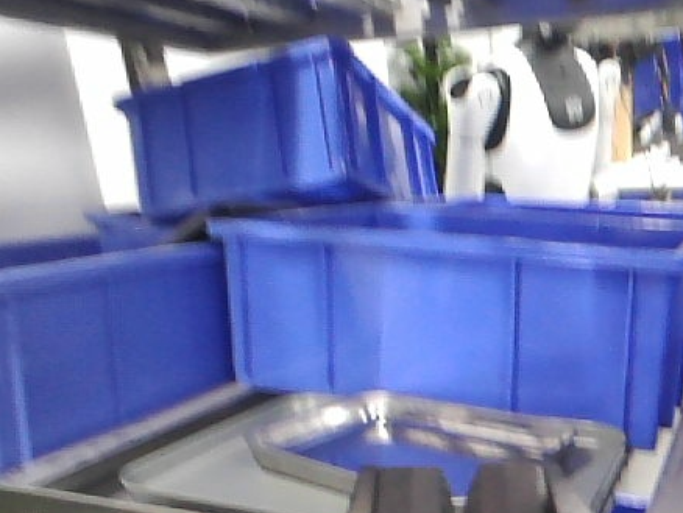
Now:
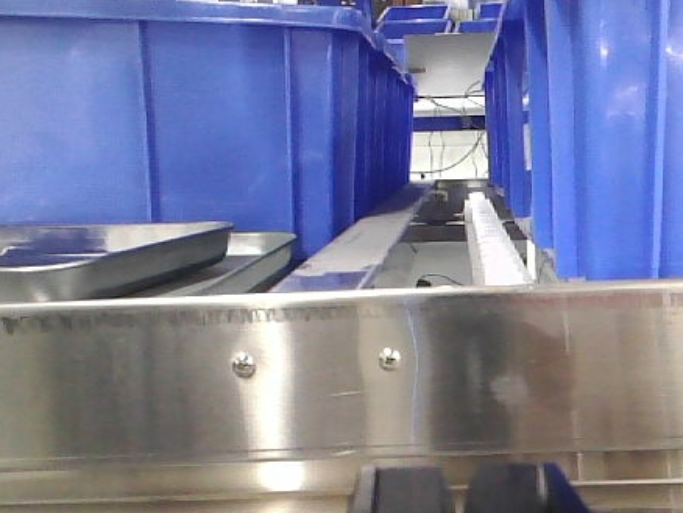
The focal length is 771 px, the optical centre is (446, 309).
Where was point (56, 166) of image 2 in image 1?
[444, 359]
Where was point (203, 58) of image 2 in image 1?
[562, 289]
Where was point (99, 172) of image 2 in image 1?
[473, 367]
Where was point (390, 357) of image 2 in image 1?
out of view
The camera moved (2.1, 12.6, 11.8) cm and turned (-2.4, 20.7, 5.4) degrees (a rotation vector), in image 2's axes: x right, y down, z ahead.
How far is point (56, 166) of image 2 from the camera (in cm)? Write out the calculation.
In image 1: (444, 359)
Lens distortion: small
With the camera's turn undone = (444, 359) rotated by (2.4, -20.7, -5.4) degrees = (157, 342)
Shift in y = 342 - 166 = 176 px
Pixels from centre = 342 - 309 = 33 px
Depth = (focal length * move down - pixels from centre * move ahead) / shift = (771 * 12.6 - 33 * 11.8) / 176 = (9714.6 - 389.4) / 176 = 9325.2 / 176 = 53.0 cm
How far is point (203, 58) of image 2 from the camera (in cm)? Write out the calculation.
In image 1: (562, 289)
Lens distortion: small
With the camera's turn undone = (562, 289) rotated by (2.4, -20.7, -5.4) degrees = (276, 258)
Shift in y = 258 - 58 = 200 px
Pixels from centre = 258 - 309 = -51 px
Depth = (focal length * move down - pixels from centre * move ahead) / shift = (771 * 12.6 - (-51) * 11.8) / 200 = (9714.6 - (-601.8)) / 200 = 10316.4 / 200 = 51.6 cm
